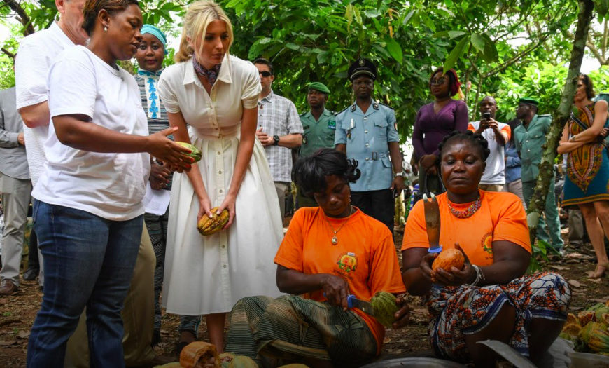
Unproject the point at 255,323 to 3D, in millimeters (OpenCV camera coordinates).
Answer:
(-246, 694, 2797)

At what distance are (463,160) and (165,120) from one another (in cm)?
218

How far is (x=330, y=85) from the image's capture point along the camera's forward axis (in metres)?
6.57

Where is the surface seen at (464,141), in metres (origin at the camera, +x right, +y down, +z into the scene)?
(0.80, -0.21, 2.80)

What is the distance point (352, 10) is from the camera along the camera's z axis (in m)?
4.37

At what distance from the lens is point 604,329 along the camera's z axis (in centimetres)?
298

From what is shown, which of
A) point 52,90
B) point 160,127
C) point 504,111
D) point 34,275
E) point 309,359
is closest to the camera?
point 52,90

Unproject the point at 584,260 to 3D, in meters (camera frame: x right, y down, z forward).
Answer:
(3.31, 0.90, 6.64)

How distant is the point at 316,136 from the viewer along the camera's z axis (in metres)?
6.82

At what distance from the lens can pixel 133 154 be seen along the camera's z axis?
2.45 m

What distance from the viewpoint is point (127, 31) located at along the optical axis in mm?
2342

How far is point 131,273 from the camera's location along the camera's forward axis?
254 centimetres

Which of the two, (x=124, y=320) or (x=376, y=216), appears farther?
(x=376, y=216)

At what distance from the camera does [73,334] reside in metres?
2.94

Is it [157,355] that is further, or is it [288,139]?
[288,139]

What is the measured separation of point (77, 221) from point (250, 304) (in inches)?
40.3

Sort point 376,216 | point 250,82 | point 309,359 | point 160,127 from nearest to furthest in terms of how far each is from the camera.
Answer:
point 309,359, point 250,82, point 160,127, point 376,216

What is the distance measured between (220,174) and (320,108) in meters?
3.71

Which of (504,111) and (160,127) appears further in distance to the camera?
(504,111)

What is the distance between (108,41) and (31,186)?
4.20 meters

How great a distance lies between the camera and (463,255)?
244 centimetres

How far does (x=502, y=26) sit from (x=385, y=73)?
1.52 meters

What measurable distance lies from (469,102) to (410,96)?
3261 millimetres
